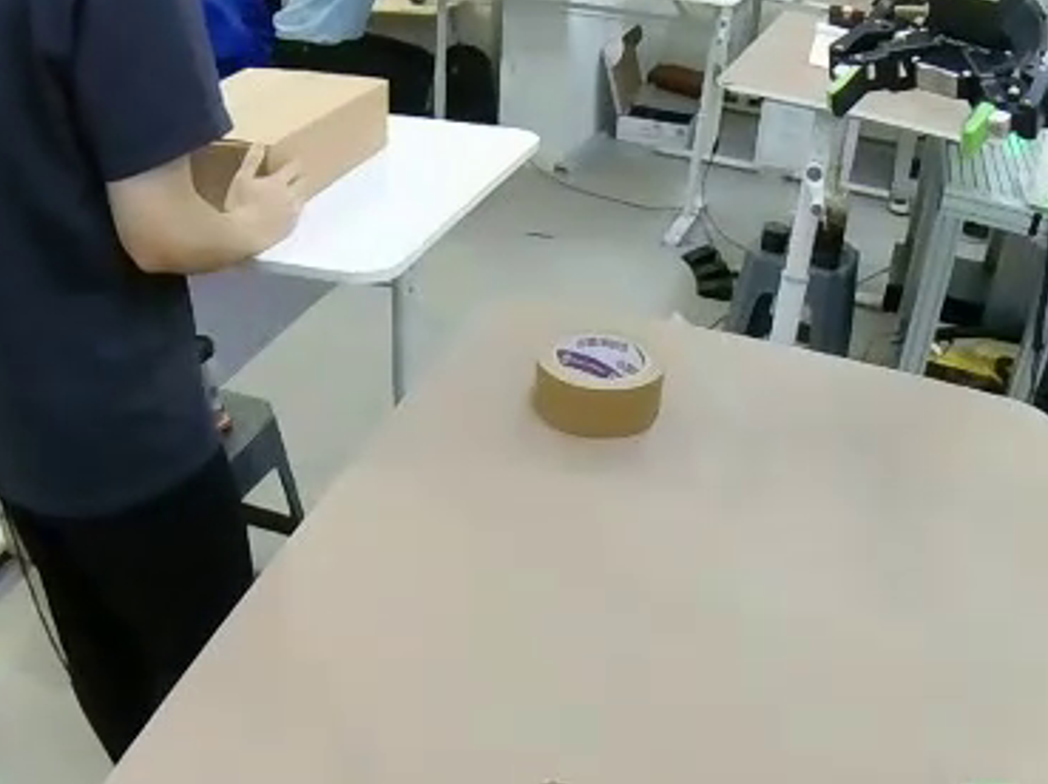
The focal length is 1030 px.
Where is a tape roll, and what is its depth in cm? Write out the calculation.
Pixel: (595, 379)
Opposite edges: (535, 384), (663, 384)
Size in the image = 663 - 535 = 128 px
True size ≈ 10.6 cm
Depth = focal length × true size / size in the image = 1030 × 10.6 / 128 = 85.3 cm
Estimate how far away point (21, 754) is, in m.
1.542
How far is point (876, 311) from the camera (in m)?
3.152
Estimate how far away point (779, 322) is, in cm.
247.9
